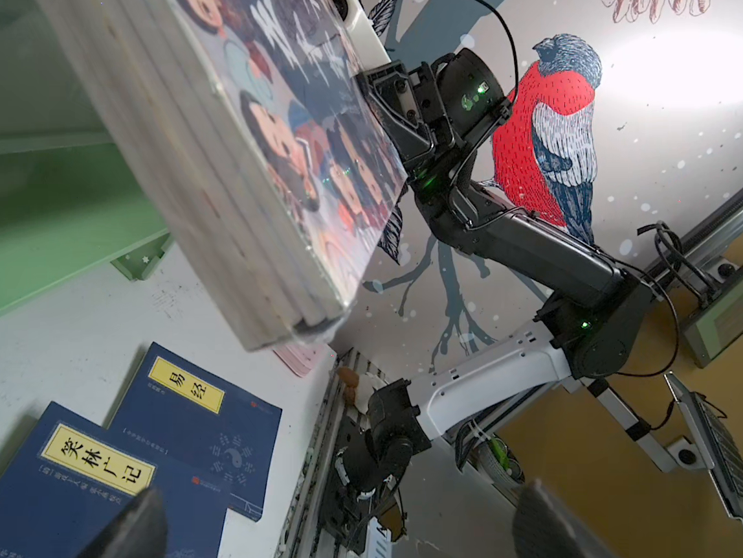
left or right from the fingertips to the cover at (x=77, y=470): left
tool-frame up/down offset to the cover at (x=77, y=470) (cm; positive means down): 22.8
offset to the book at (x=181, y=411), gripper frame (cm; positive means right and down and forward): -16.9, 28.0, 30.4
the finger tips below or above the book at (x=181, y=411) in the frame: below
